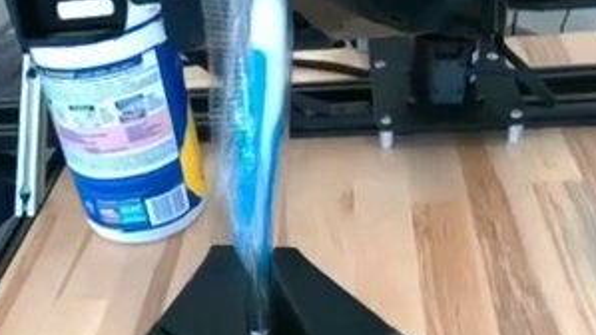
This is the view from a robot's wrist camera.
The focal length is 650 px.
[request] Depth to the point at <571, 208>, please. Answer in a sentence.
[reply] Along the camera's viewing axis, the point at <571, 208> is 51.8 cm out.
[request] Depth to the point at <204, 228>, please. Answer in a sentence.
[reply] Along the camera's viewing axis, the point at <204, 228> is 52.6 cm out.
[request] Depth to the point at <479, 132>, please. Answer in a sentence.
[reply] Along the camera's viewing axis, the point at <479, 132> is 60.6 cm out.
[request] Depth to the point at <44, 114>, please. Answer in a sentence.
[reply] Along the camera's viewing axis, the point at <44, 114> is 57.6 cm out.
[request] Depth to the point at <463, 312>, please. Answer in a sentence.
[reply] Along the camera's viewing axis, the point at <463, 312> is 44.2 cm out.
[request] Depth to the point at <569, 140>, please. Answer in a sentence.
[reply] Along the camera's viewing axis, the point at <569, 140> is 58.8 cm out.
